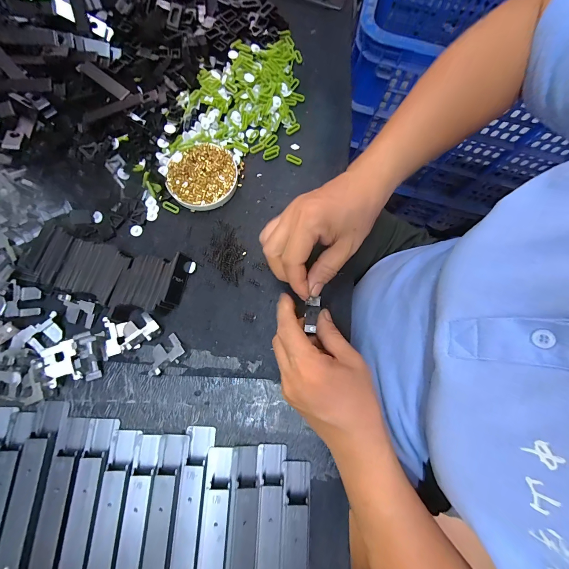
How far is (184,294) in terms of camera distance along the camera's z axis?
29.2cm

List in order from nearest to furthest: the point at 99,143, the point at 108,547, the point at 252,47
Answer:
the point at 108,547, the point at 99,143, the point at 252,47

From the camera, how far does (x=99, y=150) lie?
1.009 ft

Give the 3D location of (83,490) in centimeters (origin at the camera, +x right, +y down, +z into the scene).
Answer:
(-16.1, 16.6, 23.4)

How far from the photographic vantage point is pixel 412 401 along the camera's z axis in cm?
27.3

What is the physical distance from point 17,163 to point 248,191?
0.768ft

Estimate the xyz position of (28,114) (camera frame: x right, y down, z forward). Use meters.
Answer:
(-0.278, -0.184, 0.316)

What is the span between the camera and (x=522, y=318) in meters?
0.178

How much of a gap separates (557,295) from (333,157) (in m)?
0.244

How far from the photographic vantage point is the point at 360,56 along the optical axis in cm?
37.9

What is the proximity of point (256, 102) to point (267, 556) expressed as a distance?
0.437 meters

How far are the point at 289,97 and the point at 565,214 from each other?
0.300m

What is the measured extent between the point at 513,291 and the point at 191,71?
1.261ft

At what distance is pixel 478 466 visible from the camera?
0.182 meters

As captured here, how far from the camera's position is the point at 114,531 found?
0.746ft

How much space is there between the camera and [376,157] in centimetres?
23.7

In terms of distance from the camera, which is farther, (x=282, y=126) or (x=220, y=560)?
(x=282, y=126)

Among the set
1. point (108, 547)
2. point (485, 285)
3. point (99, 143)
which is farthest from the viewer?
point (99, 143)

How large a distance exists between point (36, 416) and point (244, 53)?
442 mm

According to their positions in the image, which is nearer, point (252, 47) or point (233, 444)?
point (233, 444)

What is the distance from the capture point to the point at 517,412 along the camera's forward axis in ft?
0.557

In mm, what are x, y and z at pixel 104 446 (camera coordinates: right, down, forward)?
(-155, 139, 251)
